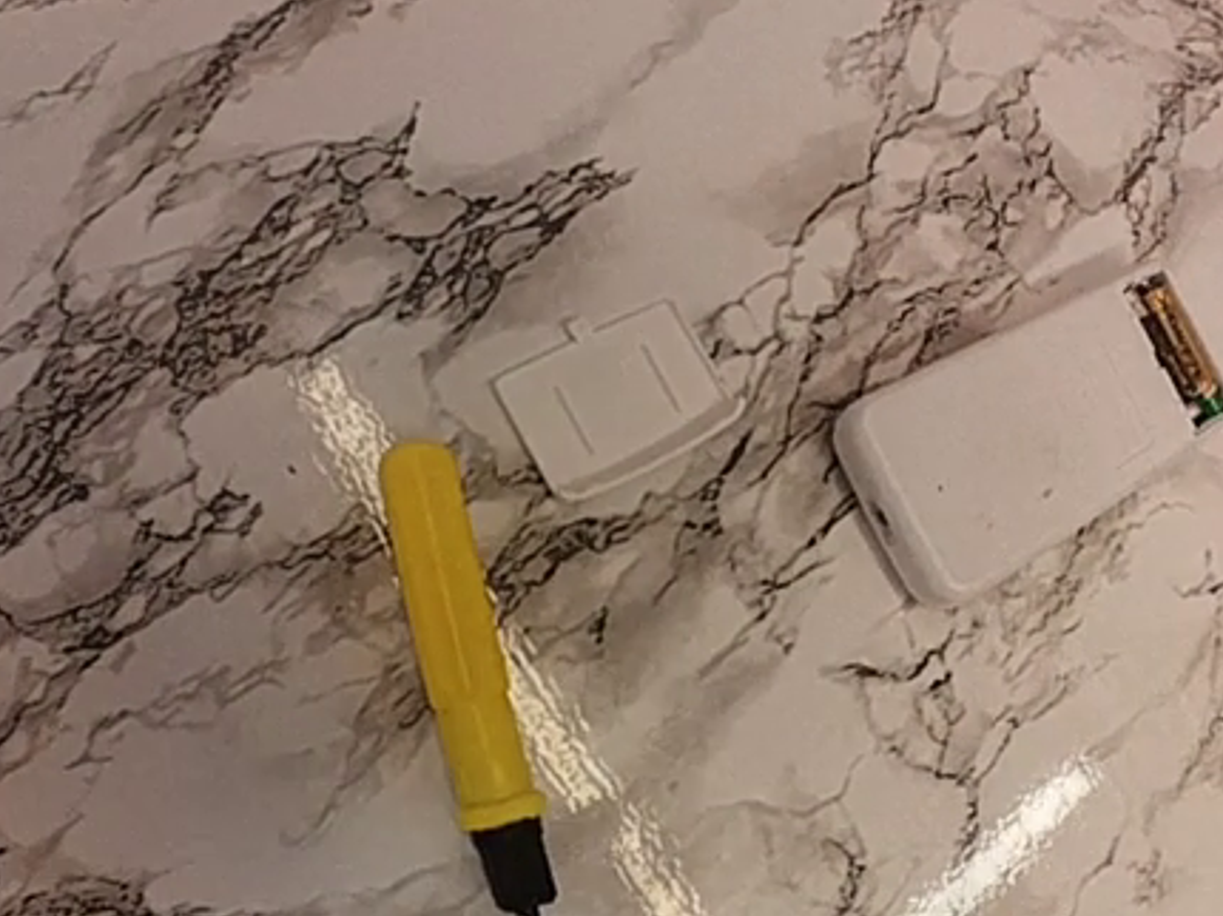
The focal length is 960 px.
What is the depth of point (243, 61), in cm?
21.6
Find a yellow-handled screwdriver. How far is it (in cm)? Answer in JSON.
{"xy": [425, 496], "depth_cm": 19.2}
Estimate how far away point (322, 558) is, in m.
0.200
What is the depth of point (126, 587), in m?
0.188
